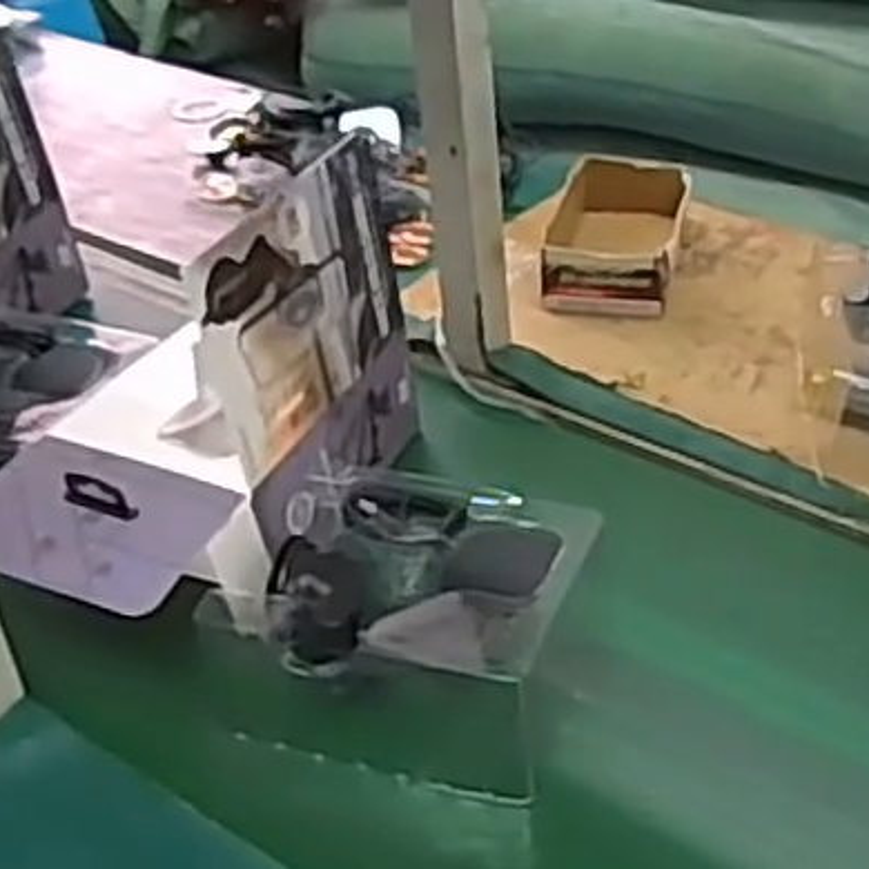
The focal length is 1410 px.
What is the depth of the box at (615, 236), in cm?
119.4
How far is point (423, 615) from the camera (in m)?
0.78
